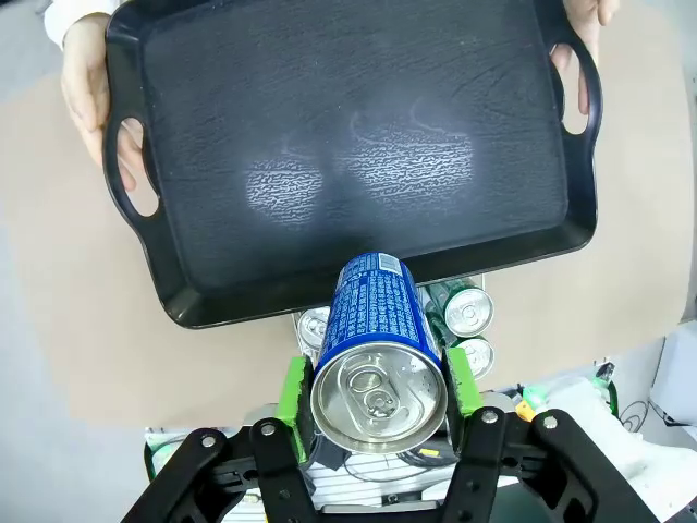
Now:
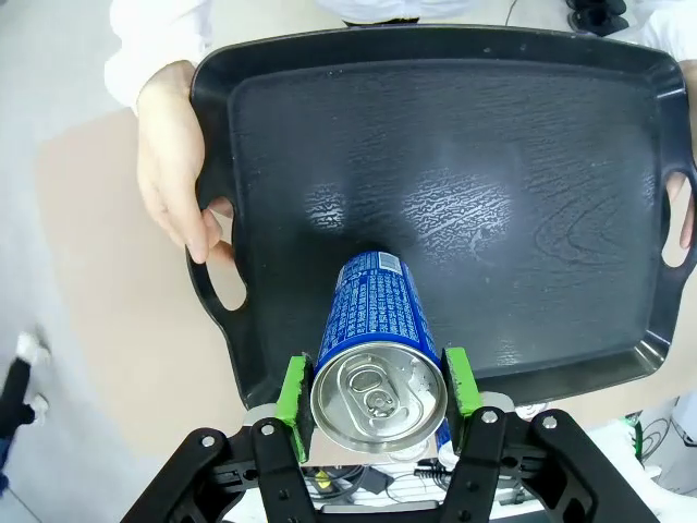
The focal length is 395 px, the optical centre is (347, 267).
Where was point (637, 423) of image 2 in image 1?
[610, 383]
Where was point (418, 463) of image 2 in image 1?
hidden
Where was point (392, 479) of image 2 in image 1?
[350, 453]
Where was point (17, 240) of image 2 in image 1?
out of view
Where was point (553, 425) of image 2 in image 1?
on the gripper
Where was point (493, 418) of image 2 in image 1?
on the gripper
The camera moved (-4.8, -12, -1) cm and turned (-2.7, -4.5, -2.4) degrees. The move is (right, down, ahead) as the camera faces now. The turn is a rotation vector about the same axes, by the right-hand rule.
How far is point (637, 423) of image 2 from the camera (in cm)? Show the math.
Match in image 1: (610, 383)
Lens distortion: too large to triangulate
Estimated depth ≈ 71.6 cm
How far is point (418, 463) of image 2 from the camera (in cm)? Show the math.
Match in image 1: hidden, so can't triangulate
Estimated depth ≈ 76.7 cm
